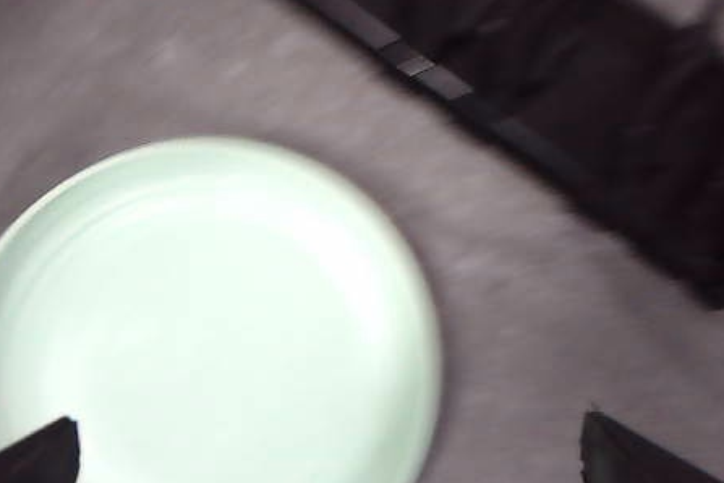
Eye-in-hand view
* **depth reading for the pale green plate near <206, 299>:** 14in
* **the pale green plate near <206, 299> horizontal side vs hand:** left
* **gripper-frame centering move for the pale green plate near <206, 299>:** left by 2in, then down by 3in
